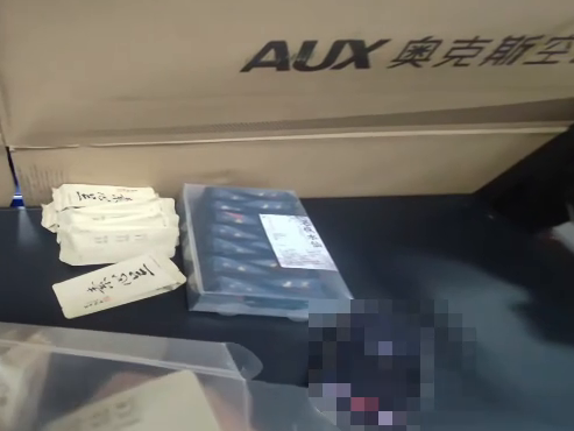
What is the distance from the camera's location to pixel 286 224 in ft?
1.56

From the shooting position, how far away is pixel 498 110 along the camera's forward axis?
0.60 metres

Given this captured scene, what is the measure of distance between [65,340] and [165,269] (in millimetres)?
175

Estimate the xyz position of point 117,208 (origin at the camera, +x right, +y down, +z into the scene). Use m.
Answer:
(-0.187, -0.013, 0.411)

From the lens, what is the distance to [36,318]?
0.995 ft

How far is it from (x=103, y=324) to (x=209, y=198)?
0.790 ft

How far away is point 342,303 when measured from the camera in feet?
1.41

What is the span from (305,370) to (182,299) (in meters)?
0.14

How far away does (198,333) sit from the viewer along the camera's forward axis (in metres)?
0.36

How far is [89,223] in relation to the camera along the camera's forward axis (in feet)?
1.21

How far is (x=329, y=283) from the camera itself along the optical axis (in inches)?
16.97

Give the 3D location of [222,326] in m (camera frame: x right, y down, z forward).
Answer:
(-0.058, 0.147, 0.380)

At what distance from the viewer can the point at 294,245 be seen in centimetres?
45.0

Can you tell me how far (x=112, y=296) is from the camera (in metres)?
0.35

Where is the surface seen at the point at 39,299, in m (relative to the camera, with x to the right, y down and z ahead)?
(-0.237, 0.119, 0.319)

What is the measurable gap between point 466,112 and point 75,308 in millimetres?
538
